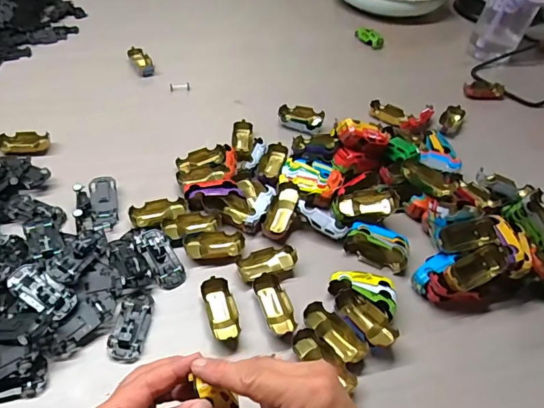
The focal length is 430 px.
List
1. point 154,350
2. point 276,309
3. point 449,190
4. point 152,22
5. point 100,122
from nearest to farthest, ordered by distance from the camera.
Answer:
point 154,350 < point 276,309 < point 449,190 < point 100,122 < point 152,22

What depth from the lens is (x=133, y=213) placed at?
471mm

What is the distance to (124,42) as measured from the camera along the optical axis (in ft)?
2.442

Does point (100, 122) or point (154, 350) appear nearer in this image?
point (154, 350)

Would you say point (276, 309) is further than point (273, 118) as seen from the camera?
No

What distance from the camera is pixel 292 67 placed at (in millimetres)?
766

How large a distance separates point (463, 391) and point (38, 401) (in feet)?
1.210

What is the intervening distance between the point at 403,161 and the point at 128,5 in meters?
0.638

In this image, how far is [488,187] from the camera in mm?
530

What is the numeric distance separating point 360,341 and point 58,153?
0.431 metres

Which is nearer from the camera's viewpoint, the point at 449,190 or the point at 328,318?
the point at 328,318

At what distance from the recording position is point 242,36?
2.712 feet

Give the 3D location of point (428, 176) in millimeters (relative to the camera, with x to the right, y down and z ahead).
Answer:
(187, -33, 532)

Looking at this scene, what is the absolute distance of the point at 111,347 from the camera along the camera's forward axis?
1.215 ft

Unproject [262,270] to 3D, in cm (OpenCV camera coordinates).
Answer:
(-1.1, 6.9, 45.0)

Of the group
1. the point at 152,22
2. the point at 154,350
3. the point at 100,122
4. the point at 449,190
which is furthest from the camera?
the point at 152,22

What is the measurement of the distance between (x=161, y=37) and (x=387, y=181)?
50.6 centimetres

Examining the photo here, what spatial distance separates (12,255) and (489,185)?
53.1 cm

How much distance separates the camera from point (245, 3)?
0.912 m

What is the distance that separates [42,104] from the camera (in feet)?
1.998

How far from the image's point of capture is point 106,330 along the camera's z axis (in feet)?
1.262

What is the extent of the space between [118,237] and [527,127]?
65.6 cm

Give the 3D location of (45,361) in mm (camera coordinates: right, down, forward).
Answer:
(-196, 136, 354)
